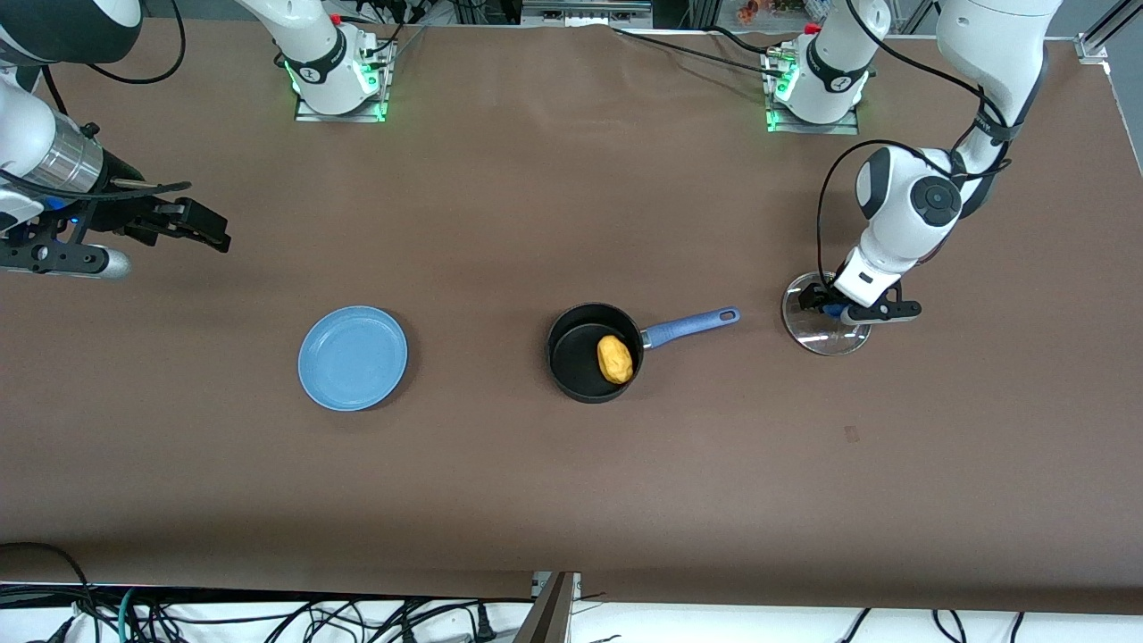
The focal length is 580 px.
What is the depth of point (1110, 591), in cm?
96.3
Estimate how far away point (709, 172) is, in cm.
121.0
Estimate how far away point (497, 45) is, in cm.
130.3
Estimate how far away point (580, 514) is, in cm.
99.8
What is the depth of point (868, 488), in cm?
101.0
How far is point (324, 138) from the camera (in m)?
1.24
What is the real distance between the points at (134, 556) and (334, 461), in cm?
35.3
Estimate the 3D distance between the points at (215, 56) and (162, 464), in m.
0.90
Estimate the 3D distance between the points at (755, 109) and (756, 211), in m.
0.25
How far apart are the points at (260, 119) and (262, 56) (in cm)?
16.1
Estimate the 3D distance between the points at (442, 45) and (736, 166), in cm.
71.1
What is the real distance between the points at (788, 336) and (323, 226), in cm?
93.6
